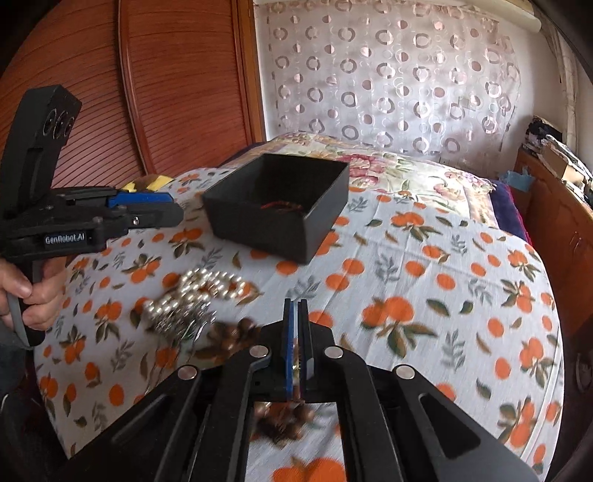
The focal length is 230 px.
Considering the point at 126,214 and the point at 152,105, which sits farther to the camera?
the point at 152,105

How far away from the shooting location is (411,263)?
20.8 centimetres

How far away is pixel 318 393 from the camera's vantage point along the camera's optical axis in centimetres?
6.8

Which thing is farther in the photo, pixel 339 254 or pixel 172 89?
pixel 172 89

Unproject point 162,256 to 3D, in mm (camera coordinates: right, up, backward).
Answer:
(-162, -8, -245)

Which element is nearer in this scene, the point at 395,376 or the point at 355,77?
the point at 395,376

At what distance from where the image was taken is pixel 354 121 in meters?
1.773

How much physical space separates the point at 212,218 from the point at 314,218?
0.117 metres

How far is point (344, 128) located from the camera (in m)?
1.862

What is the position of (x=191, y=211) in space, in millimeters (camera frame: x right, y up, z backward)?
(-156, 57, -314)

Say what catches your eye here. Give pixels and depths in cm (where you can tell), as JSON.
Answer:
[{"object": "wooden wardrobe", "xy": [166, 81], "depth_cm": 66.4}, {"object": "brown bead bracelet", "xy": [232, 335]}]

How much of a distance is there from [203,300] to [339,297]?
11.5 cm

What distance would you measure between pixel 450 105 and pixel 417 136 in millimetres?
433

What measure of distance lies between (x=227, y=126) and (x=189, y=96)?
0.321 m

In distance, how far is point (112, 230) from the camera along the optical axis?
103mm

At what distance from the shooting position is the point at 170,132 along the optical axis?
80.4cm

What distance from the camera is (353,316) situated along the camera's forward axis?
17.3 cm

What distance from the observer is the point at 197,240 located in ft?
0.858
